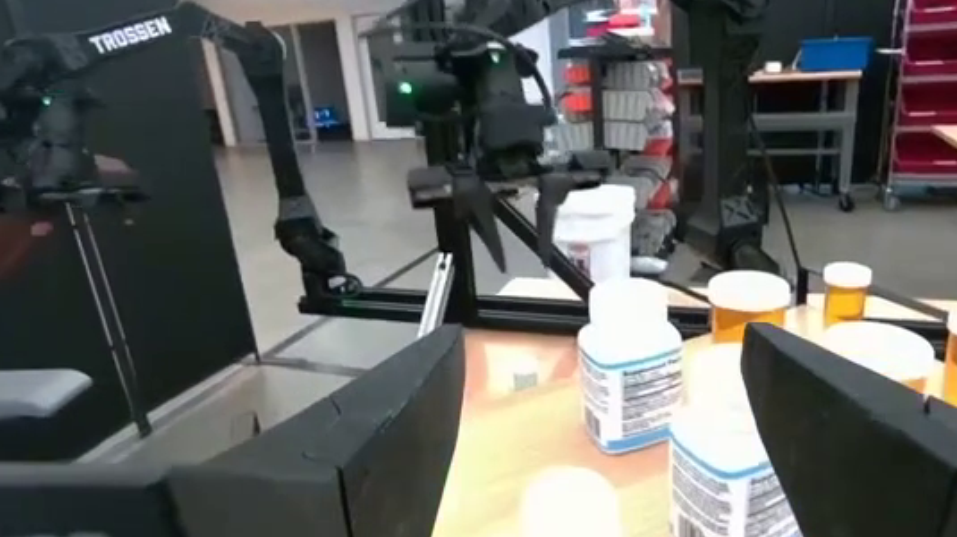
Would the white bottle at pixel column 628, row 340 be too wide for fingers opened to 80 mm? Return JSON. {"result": false}
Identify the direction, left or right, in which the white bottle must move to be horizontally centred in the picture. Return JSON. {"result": "left"}
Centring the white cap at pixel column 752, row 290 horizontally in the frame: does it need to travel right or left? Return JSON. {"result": "left"}
